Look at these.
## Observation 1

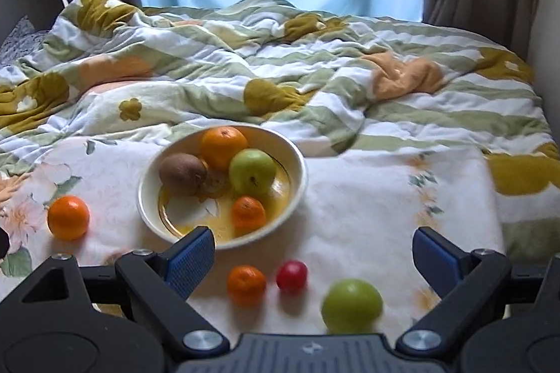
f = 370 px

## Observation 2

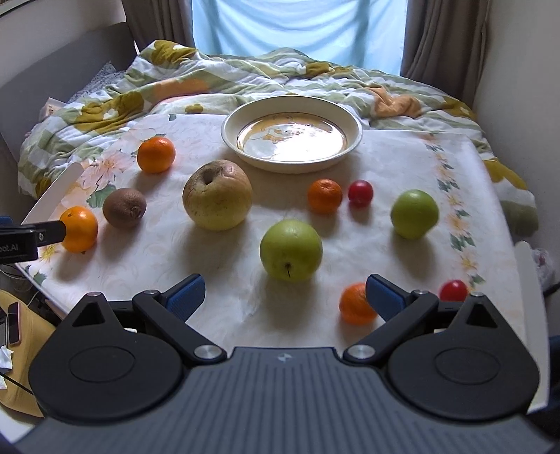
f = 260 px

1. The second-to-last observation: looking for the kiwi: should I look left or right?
left
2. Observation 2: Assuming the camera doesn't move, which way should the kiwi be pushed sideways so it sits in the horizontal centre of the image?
right
